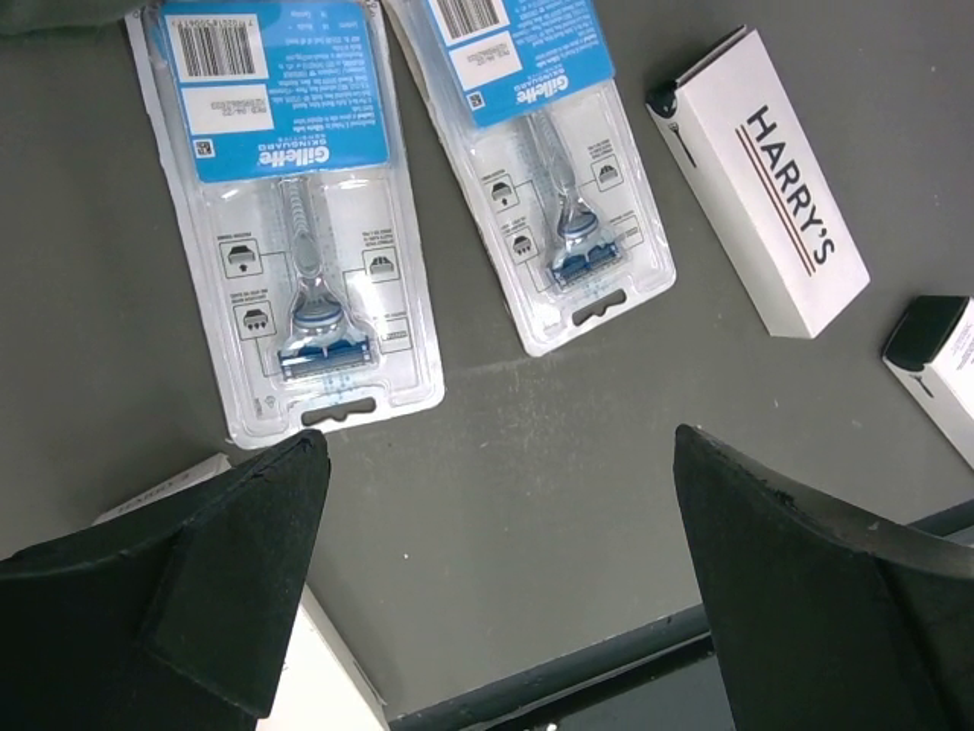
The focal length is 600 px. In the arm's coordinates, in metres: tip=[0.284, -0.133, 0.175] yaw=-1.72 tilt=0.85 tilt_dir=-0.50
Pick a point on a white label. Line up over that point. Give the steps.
White label: at (218, 110)
Where the gripper would land: (389, 379)
Gap right in the image ≈ -0.071 m
Gap up in the image ≈ 0.116 m
Image right, in the arm's axes = (cos(yaw), sin(yaw)) = (cos(-1.72), sin(-1.72)) = (-0.149, -0.989)
Image up, in the arm's axes = (-sin(yaw), cos(yaw)) = (0.989, -0.149)
Move = gap right × image right + gap up × image up = -0.071 × (-0.149, -0.989) + 0.116 × (0.989, -0.149) = (0.125, 0.053) m
Goal = tip + move = (0.284, -0.133) + (0.125, 0.053) = (0.409, -0.080) m
Length of the move = √(0.125² + 0.053²) = 0.136 m
Lined up before the move (within 0.02 m)? 0.136 ≥ 0.02, so no
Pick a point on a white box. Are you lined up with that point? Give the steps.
White box: at (725, 118)
Where the gripper would land: (389, 379)
Gap right in the image ≈ 0.170 m
Gap up in the image ≈ 0.133 m
Image right, in the arm's axes = (cos(yaw), sin(yaw)) = (cos(-1.72), sin(-1.72)) = (-0.149, -0.989)
Image up, in the arm's axes = (-sin(yaw), cos(yaw)) = (0.989, -0.149)
Move = gap right × image right + gap up × image up = 0.170 × (-0.149, -0.989) + 0.133 × (0.989, -0.149) = (0.106, -0.188) m
Goal = tip + move = (0.284, -0.133) + (0.106, -0.188) = (0.390, -0.321) m
Length of the move = √(0.106² + (-0.188)²) = 0.216 m
Lined up (within 0.02 m)? 0.216 ≥ 0.02, so no
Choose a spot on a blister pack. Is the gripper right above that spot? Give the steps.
Blister pack: at (268, 95)
Where the gripper would land: (389, 379)
Gap right in the image ≈ -0.052 m
Gap up in the image ≈ 0.124 m
Image right, in the arm's axes = (cos(yaw), sin(yaw)) = (cos(-1.72), sin(-1.72)) = (-0.149, -0.989)
Image up, in the arm's axes = (-sin(yaw), cos(yaw)) = (0.989, -0.149)
Move = gap right × image right + gap up × image up = -0.052 × (-0.149, -0.989) + 0.124 × (0.989, -0.149) = (0.130, 0.033) m
Goal = tip + move = (0.284, -0.133) + (0.130, 0.033) = (0.414, -0.100) m
Length of the move = √(0.130² + 0.033²) = 0.134 m
Lined up (within 0.02 m)? 0.134 ≥ 0.02, so no
